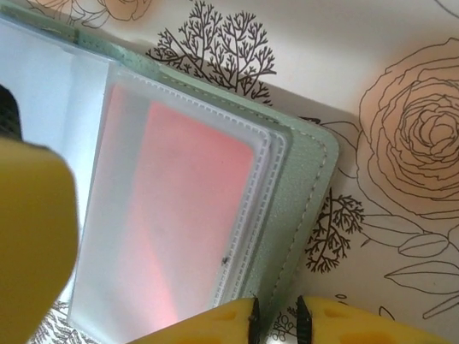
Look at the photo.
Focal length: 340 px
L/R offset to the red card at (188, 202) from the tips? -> left: 1 in
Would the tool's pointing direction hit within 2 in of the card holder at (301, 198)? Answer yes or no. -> yes
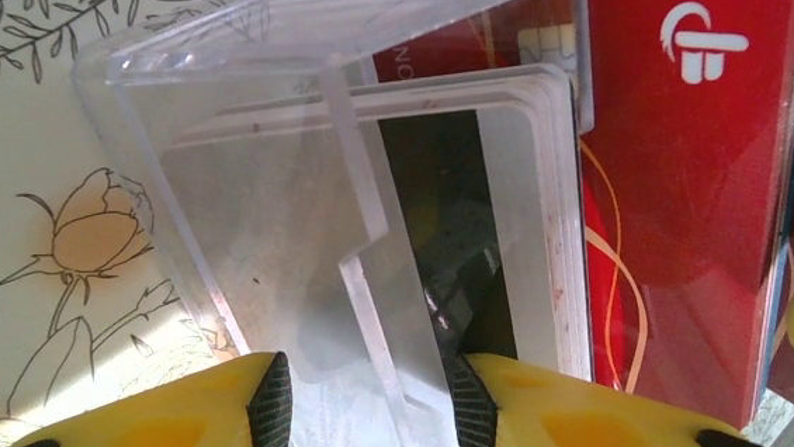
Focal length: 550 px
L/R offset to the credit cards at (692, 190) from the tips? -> right: 2 in
